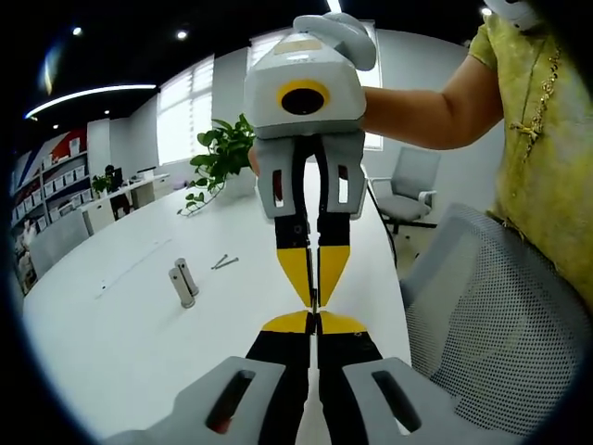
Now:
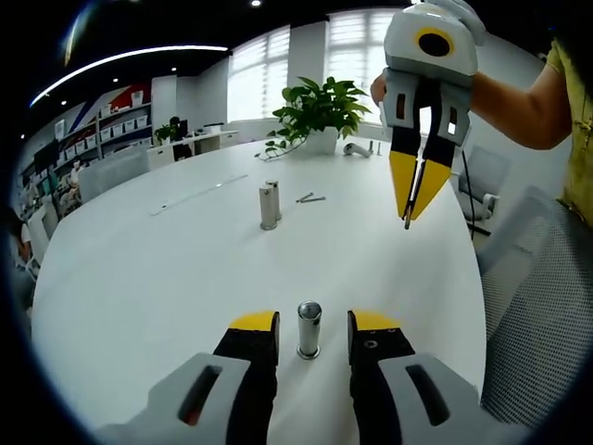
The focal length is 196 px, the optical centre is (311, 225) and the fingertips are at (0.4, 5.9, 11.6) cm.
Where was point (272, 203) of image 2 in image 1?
[184, 283]
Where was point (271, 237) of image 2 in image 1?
[191, 315]
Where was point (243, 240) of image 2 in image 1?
[166, 321]
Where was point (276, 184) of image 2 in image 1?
[184, 264]
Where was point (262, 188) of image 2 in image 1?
[171, 272]
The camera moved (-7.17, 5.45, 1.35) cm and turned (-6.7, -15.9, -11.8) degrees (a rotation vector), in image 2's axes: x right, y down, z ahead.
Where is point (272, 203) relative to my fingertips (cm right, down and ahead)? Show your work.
Match in image 1: (184, 283)
Lens distortion: too large to triangulate
Estimated depth ≈ 27.4 cm
Right of the camera = (x - centre x) · depth / focal length = (272 - 311) · 27.4 / 196 = -5.5 cm
Down from the camera = (y - centre y) · depth / focal length = (203 - 225) · 27.4 / 196 = -3.1 cm
From the fingertips = (right, down, depth) - fingertips = (-5.5, -3.1, 27.4) - (0.4, 5.9, 11.6) = (-5.9, -9.0, 15.8) cm
If I closed now, would that point be between the fingertips? no
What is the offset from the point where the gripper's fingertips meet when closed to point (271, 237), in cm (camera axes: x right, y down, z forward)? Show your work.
Match in image 1: (191, 315)
Lens distortion: too large to triangulate
Estimated depth ≈ 26.9 cm
Right of the camera = (x - centre x) · depth / focal length = (271 - 311) · 26.9 / 196 = -5.5 cm
Down from the camera = (y - centre y) · depth / focal length = (237 - 225) · 26.9 / 196 = 1.6 cm
From the fingertips = (right, down, depth) - fingertips = (-5.5, 1.6, 26.9) - (0.4, 5.9, 11.6) = (-5.9, -4.3, 15.3) cm
If I closed now, would that point be between the fingertips? no
